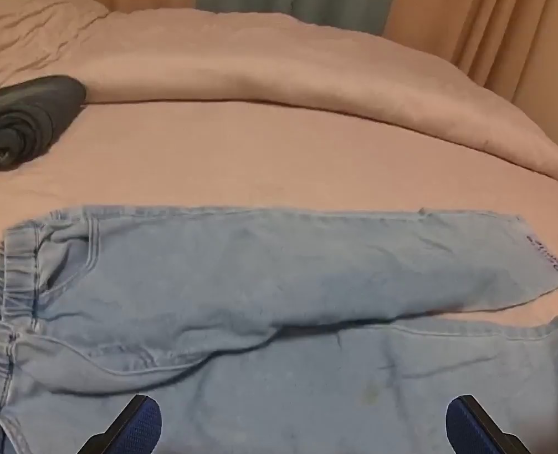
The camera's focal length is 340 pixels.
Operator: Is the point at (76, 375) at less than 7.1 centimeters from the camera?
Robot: no
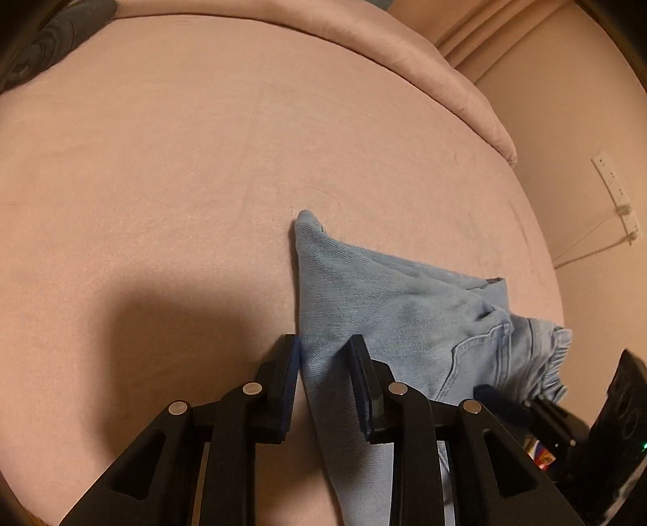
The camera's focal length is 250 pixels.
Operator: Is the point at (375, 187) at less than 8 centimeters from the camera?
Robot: no
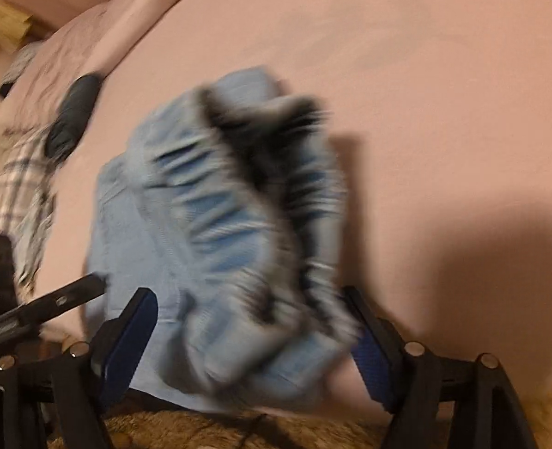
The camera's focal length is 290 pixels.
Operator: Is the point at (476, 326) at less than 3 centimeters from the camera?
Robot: no
